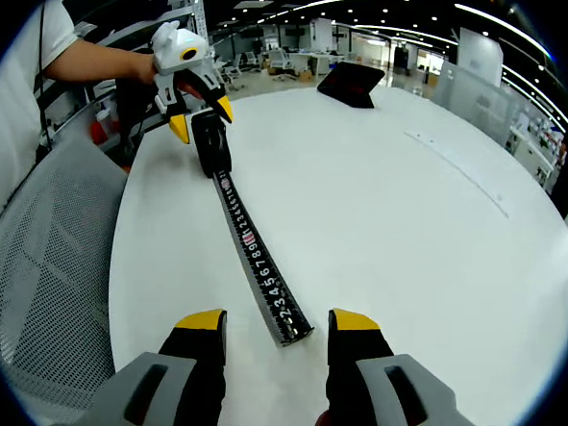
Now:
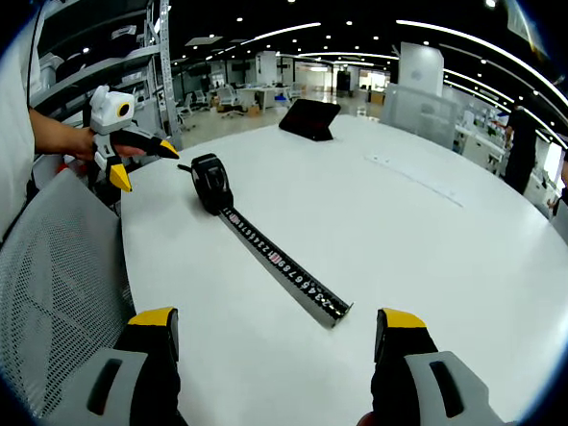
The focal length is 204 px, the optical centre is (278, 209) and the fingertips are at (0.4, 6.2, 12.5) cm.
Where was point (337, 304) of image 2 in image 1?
[298, 320]
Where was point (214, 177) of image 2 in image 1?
[207, 136]
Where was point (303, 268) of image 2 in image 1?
[272, 259]
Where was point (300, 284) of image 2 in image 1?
[263, 278]
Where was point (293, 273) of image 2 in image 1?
[261, 262]
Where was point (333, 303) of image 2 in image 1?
[293, 316]
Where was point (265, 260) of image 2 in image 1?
[238, 238]
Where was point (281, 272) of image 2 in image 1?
[247, 258]
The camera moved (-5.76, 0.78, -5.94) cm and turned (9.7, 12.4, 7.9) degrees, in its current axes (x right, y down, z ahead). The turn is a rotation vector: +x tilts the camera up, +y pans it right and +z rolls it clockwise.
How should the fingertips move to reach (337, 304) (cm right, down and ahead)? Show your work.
Same point in image 1: (298, 320)
Lens distortion: too large to triangulate
Estimated depth ≈ 17.4 cm
Right of the camera ≈ 5.7 cm
Down from the camera ≈ 9.1 cm
From the fingertips = (right, down, depth) - fingertips = (5.7, 9.1, 17.4) - (0.4, 6.2, 12.5) = (5.3, 2.9, 4.9) cm
Between the fingers? no
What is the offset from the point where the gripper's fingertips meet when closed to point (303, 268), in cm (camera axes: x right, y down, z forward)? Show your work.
Same point in image 1: (272, 259)
Lens distortion: small
Without the rotation = (272, 259) rotated by (-9.7, -12.4, -7.9) degrees = (235, 303)
Shift in x = 235 - 303 = -68 px
Pixels from centre = 235 - 278 = -43 px
Depth = (focal length · move right - pixels from centre · move ahead) / shift = (204 · (-5.76) - (-43) · (-5.94)) / (-68) = (-1175.04 - 255.42) / (-68) = -1430.46 / (-68) = 21.0 cm
Right of the camera ≈ 2.7 cm
Down from the camera ≈ 6.3 cm
From the fingertips = (right, down, depth) - fingertips = (2.7, 6.3, 21.0) - (0.4, 6.2, 12.5) = (2.3, 0.1, 8.5) cm
Between the fingers? no
